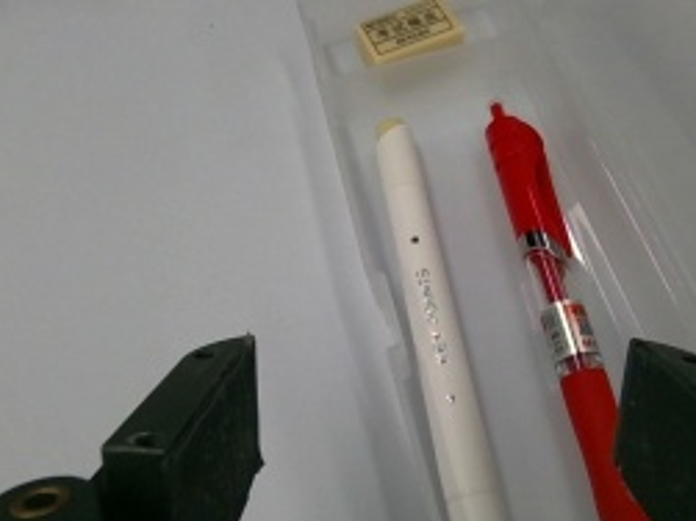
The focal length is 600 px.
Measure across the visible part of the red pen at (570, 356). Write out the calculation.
Actual size ≈ 1.1 cm
Endpoints: (555, 361), (597, 348)
Apparent size = √((597 - 555)² + (361 - 348)²) = 44 px
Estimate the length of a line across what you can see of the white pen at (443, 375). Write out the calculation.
Actual size ≈ 1.3 cm
Endpoints: (419, 380), (471, 370)
Apparent size = √((471 - 419)² + (380 - 370)²) = 53 px
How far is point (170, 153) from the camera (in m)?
0.21
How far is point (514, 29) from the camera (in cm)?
21.6
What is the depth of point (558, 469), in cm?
14.8
